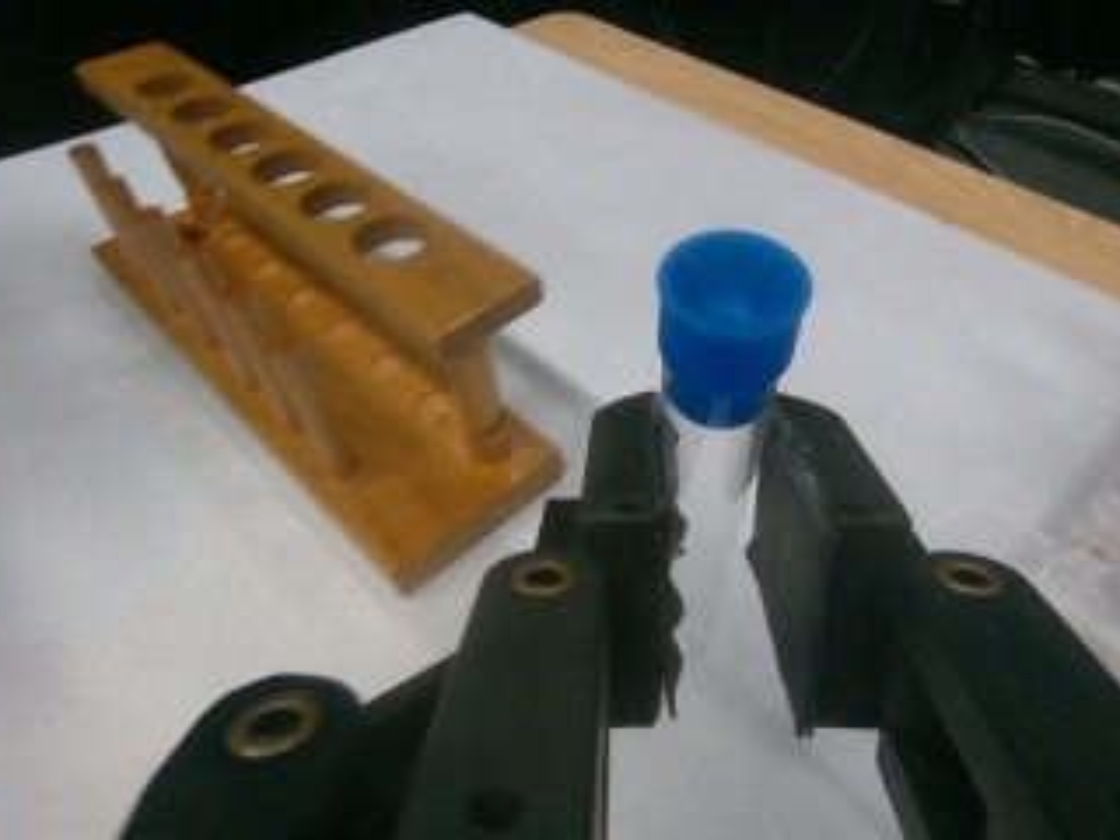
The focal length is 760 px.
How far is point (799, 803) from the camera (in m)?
0.194
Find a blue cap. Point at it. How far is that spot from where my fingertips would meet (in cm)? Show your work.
Where the fingertips would meet: pixel (696, 463), depth ~ 11.2 cm
Blue cap: pixel (733, 278), depth ~ 7.2 cm
Ahead = object depth - fingertip depth = 7.2 - 11.2 = -4.0 cm
Right of the fingertips ~ 0.0 cm
Down from the fingertips ~ -2.0 cm
Straight-line distance = sqrt(ahead**2 + right**2 + down**2) = sqrt((-4.0)**2 + 0.0**2 + (-2.0)**2) = 4.5 cm
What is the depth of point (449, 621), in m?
0.230
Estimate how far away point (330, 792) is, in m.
0.051
